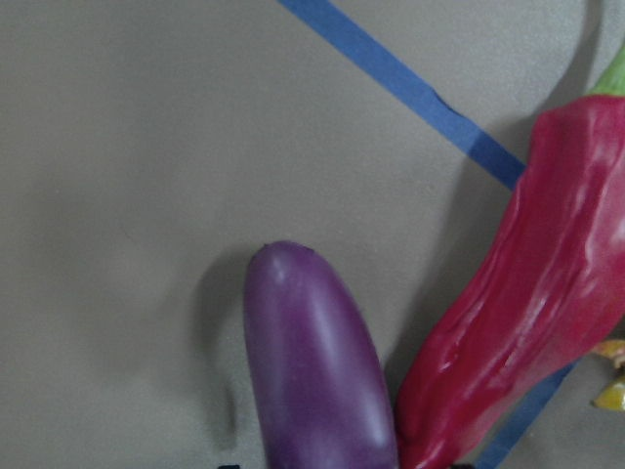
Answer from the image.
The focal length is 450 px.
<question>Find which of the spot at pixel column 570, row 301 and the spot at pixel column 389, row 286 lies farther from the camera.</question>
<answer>The spot at pixel column 389, row 286.</answer>
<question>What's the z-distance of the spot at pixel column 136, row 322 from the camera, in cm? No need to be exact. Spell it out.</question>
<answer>Sixteen centimetres.</answer>
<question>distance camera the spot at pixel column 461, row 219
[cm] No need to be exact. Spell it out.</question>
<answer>Sixteen centimetres.</answer>
